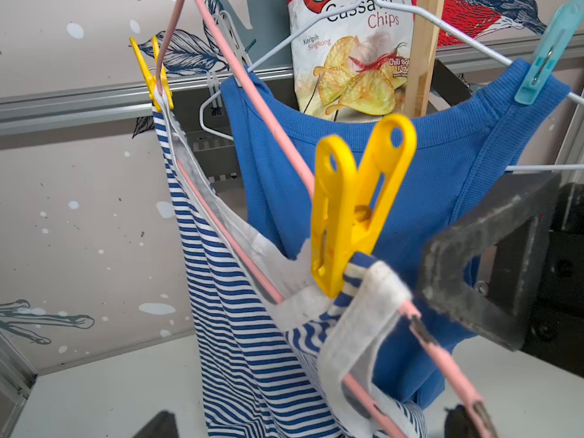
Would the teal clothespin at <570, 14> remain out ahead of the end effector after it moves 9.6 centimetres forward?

yes

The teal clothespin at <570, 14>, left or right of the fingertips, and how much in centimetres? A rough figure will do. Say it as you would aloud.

right: sixteen centimetres

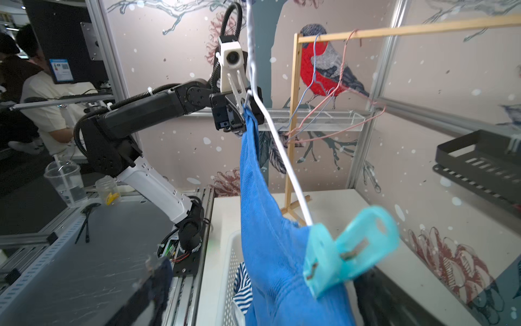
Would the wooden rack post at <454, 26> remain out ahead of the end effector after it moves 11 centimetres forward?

yes

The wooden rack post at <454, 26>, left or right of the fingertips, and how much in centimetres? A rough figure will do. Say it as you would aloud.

right: thirty centimetres

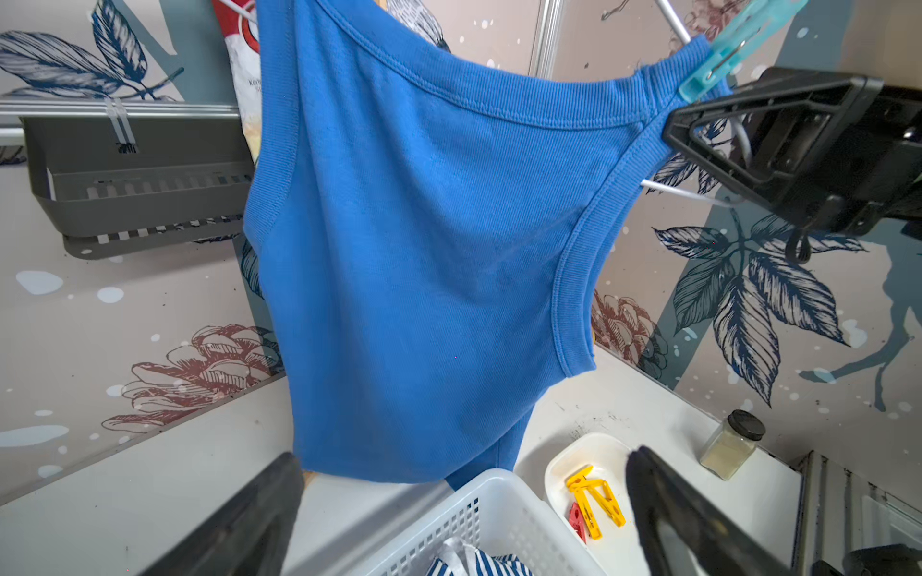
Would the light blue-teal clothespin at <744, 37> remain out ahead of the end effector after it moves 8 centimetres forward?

yes

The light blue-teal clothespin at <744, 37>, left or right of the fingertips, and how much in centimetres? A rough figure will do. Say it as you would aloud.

right: fifteen centimetres

